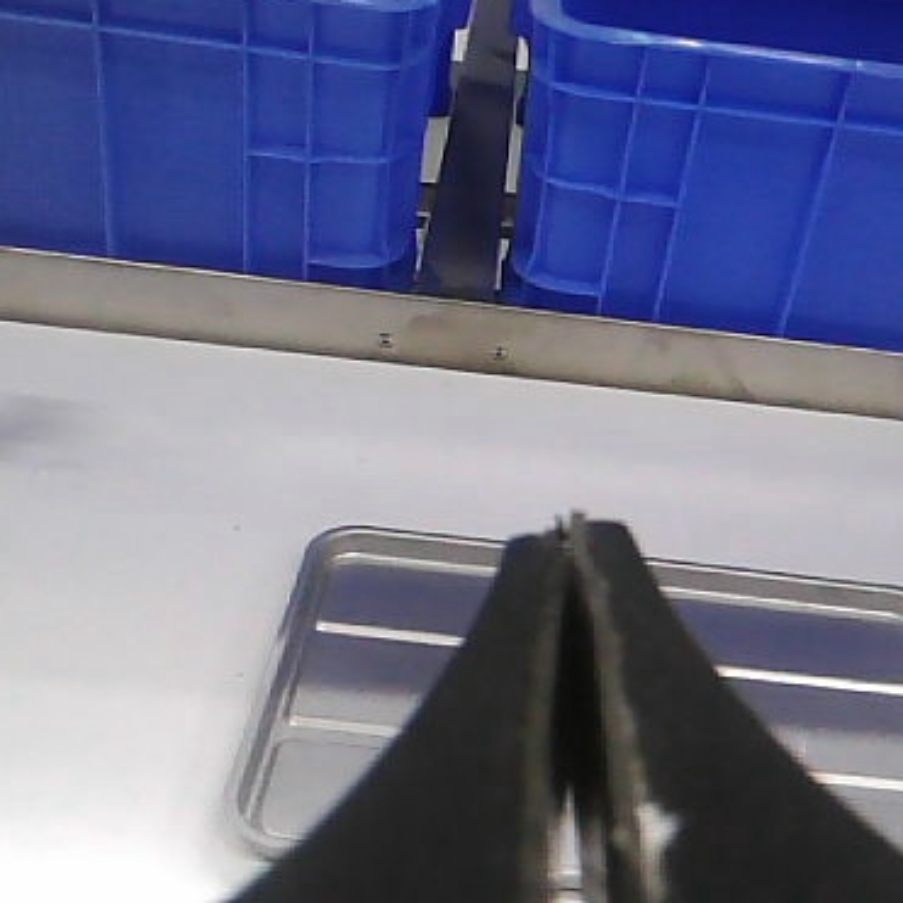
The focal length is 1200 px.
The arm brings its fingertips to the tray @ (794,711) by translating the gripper 7.7cm right, 20.0cm down and 22.8cm forward.
